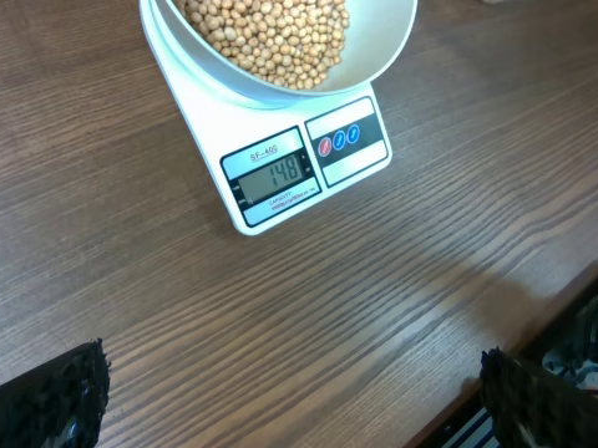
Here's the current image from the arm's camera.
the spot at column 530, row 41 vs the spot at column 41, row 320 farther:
spot at column 530, row 41
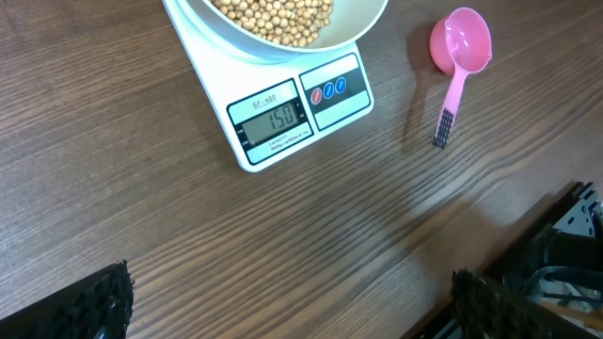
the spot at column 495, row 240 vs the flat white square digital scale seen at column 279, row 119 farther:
spot at column 495, row 240
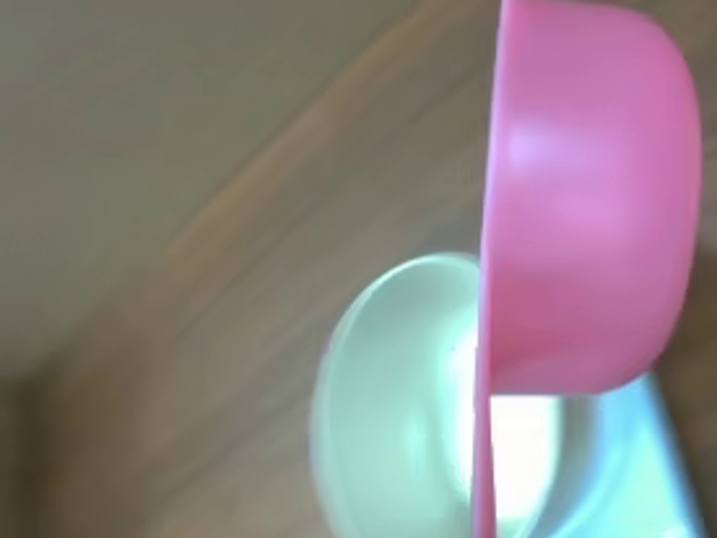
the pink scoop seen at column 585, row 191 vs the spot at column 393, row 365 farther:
spot at column 393, row 365
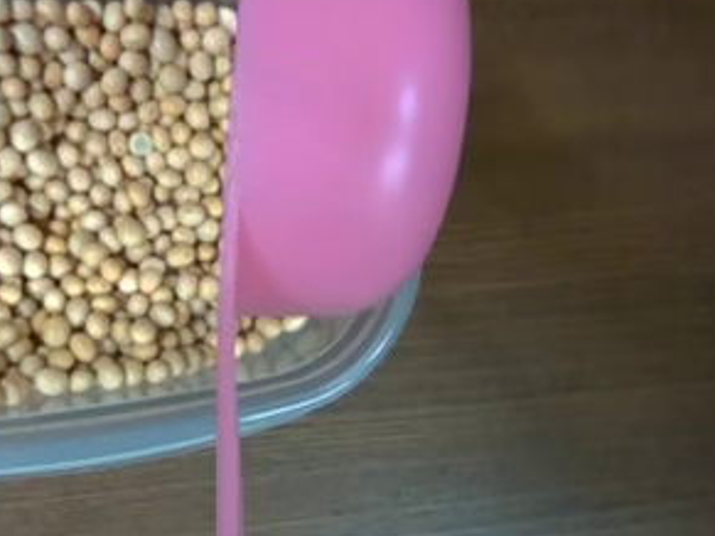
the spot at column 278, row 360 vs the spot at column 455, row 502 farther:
spot at column 455, row 502
